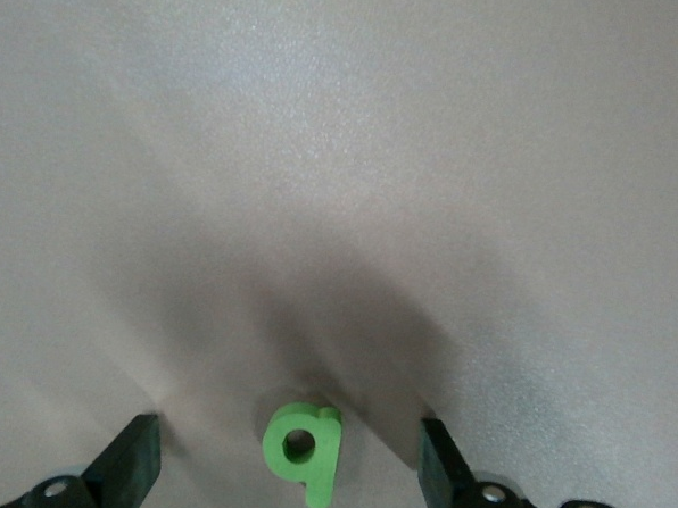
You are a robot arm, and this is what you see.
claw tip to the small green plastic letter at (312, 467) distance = 26 mm
